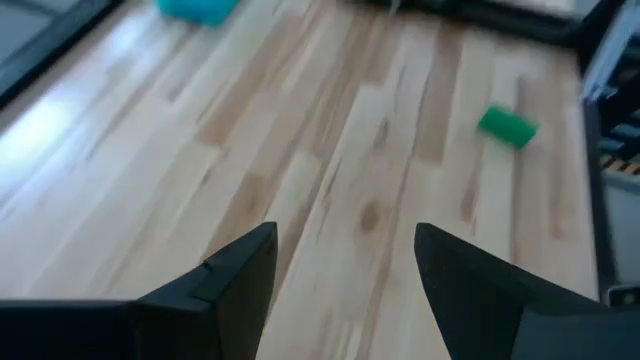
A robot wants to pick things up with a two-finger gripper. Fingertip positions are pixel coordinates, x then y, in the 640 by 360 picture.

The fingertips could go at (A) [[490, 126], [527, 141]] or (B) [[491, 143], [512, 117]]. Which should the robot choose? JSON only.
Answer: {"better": "B", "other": "finger_hits_object"}

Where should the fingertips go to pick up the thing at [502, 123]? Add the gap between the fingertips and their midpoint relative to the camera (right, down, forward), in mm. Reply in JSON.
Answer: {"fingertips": [[475, 113], [534, 146]], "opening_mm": 85, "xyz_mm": [243, -72, 429]}

